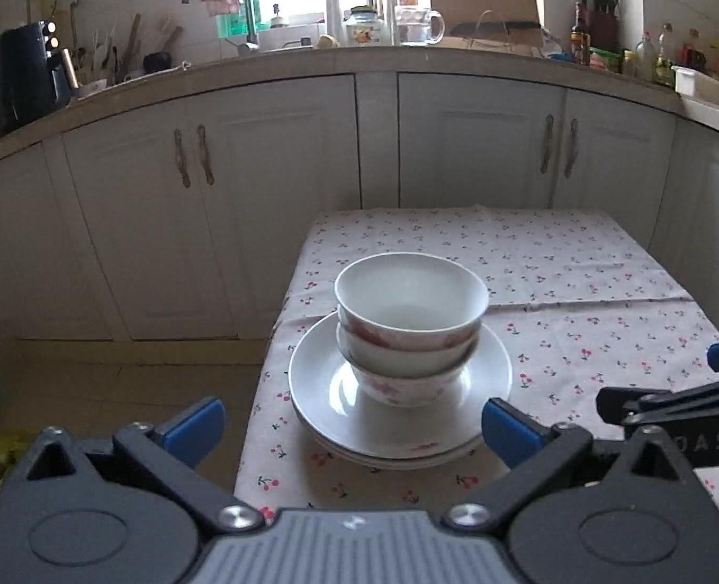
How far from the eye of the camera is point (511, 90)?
2.406ft

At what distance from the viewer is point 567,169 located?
0.82 meters

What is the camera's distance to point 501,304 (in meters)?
0.45

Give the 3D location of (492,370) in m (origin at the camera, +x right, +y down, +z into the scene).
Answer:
(0.111, 0.065, 0.313)

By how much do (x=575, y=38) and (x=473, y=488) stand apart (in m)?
1.36

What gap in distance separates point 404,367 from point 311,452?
11.2 cm

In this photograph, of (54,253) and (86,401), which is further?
(86,401)

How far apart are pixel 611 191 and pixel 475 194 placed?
1.259ft

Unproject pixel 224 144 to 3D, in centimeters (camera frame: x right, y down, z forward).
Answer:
(-29.7, -32.9, 79.8)

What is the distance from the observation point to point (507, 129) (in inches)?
30.89

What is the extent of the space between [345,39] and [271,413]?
44.14 inches

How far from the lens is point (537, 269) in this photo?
0.51 meters

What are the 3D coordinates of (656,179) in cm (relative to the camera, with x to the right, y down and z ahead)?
(80.3, -31.2, 81.7)

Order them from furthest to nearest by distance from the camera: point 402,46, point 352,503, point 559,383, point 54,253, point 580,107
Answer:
point 54,253
point 580,107
point 402,46
point 559,383
point 352,503

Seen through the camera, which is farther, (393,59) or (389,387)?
(393,59)

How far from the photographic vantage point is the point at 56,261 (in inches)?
36.96

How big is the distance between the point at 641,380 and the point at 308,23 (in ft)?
4.29

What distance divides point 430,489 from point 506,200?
77.8 cm

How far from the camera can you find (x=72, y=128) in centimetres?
71.6

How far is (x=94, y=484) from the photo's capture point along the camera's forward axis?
5.6 cm

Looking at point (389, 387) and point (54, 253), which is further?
point (54, 253)

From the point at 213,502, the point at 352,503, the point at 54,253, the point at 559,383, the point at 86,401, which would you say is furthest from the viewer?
the point at 86,401

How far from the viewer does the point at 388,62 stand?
67.9cm
